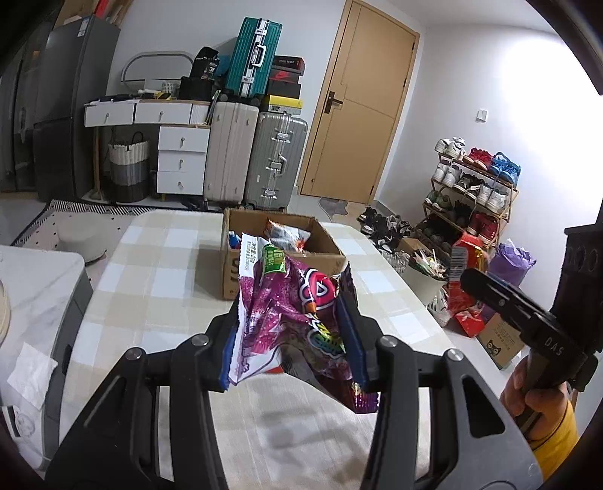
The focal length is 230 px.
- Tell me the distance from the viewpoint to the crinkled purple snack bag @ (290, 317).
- ~10.5 cm
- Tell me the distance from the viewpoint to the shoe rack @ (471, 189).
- ~120.6 cm
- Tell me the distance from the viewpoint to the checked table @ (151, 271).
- ~38.5 cm
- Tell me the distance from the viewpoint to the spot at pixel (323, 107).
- ~190.7 cm
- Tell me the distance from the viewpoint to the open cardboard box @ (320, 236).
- ~46.7 cm
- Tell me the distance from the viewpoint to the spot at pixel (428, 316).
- ~45.3 cm
